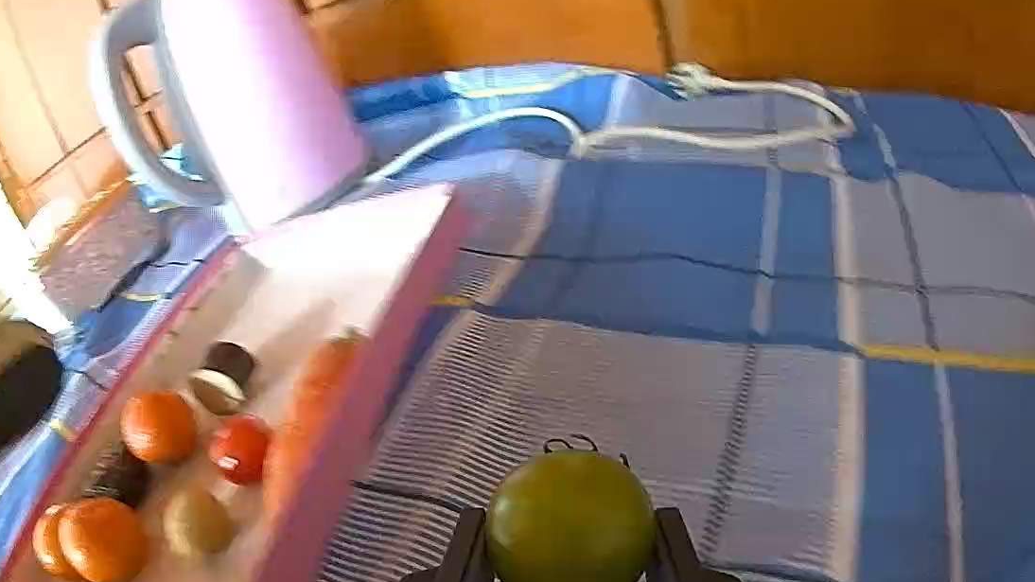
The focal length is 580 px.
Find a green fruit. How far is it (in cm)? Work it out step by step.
Position in the image: (568, 520)
Edges: (485, 534), (654, 534)
Size in pixels = 654 - 485 = 169 px
True size: about 3.3 cm
Depth = focal length * true size / size in pixels = 580 * 3.3 / 169 = 11.3 cm
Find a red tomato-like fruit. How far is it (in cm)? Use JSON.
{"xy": [241, 444], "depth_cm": 20.8}
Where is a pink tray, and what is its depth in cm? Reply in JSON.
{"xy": [368, 265], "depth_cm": 33.3}
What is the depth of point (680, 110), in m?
0.414
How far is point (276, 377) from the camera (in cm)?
27.3
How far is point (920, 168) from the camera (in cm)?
30.2
